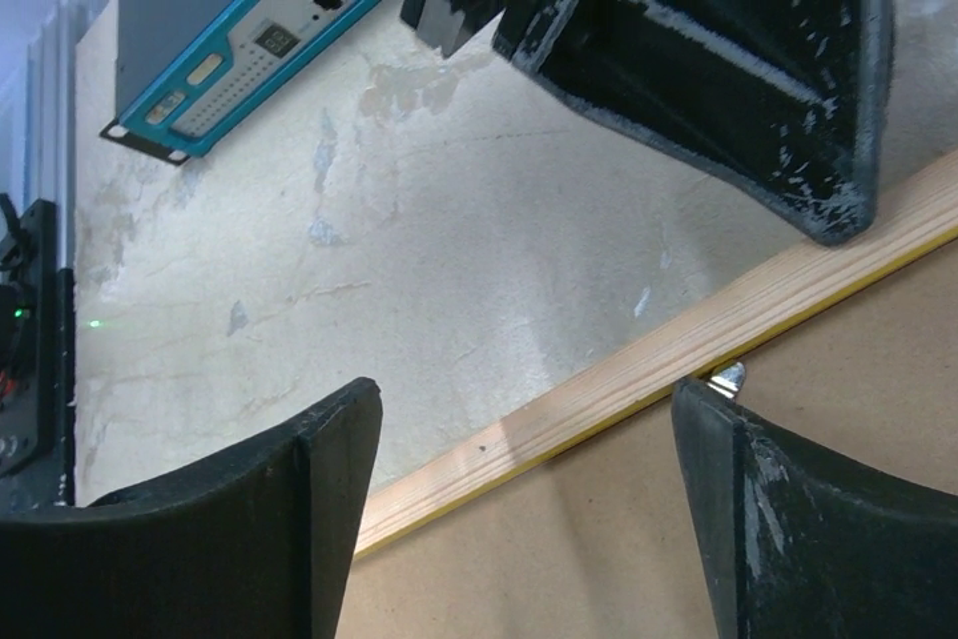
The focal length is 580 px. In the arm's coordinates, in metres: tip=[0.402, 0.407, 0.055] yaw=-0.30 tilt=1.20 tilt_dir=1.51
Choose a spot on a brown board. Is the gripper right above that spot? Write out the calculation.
Brown board: at (926, 378)
Spot straight below the gripper: (560, 395)
Error right in the image ≈ 0.089 m
Error up in the image ≈ -0.002 m
Image right, in the arm's axes = (cos(yaw), sin(yaw)) = (cos(-0.30), sin(-0.30)) = (0.955, -0.296)
Image up, in the arm's axes = (-sin(yaw), cos(yaw)) = (0.296, 0.955)
Move = error right × image right + error up × image up = 0.089 × (0.955, -0.296) + (-0.002) × (0.296, 0.955) = (0.084, -0.028) m
Target = tip + move = (0.402, 0.407) + (0.084, -0.028) = (0.486, 0.379) m
Distance to move = √(0.084² + (-0.028)²) = 0.089 m
Lined up (within 0.02 m)? 0.089 ≥ 0.02, so no
